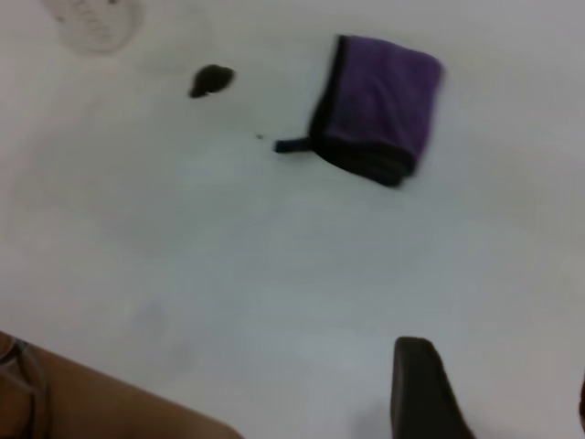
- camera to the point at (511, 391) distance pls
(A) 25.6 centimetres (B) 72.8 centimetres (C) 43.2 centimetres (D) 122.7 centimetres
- (C)
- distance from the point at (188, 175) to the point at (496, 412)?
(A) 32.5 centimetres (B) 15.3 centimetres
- (A)
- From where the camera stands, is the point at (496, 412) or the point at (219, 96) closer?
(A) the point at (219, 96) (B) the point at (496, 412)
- (B)
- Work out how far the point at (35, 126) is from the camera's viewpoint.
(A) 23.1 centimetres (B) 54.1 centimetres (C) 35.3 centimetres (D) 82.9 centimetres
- (B)
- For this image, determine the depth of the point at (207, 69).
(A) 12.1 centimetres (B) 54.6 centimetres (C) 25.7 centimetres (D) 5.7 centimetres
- (B)
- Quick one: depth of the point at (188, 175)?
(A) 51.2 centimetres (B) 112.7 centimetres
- (A)
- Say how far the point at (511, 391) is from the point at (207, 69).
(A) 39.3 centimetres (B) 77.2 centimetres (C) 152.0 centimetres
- (A)
